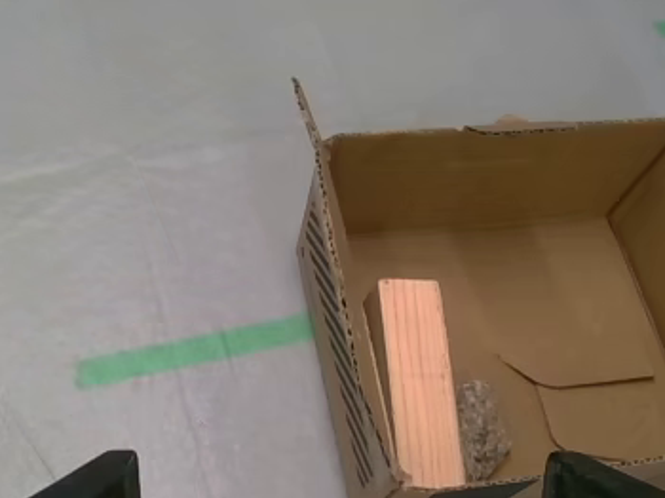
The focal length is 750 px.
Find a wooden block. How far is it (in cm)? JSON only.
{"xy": [403, 310], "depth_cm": 41.3}
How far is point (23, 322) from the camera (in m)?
0.46
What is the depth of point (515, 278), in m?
0.51
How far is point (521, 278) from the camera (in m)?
0.51
